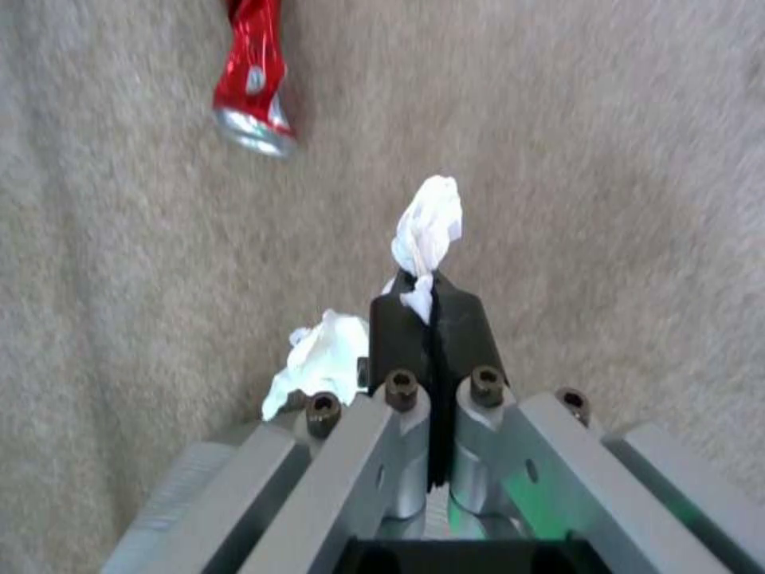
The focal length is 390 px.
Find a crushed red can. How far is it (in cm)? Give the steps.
Position in the image: (251, 118)
Endpoints: (218, 82), (285, 75)
Size in pixels = √((285 − 218)² + (82 − 75)²) = 67 px
Physical size ≈ 4.1 cm
Depth = focal length × physical size / size in pixels = 390 × 4.1 / 67 = 23.9 cm
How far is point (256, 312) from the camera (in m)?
0.333
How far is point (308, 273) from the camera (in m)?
0.309
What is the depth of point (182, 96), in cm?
29.2
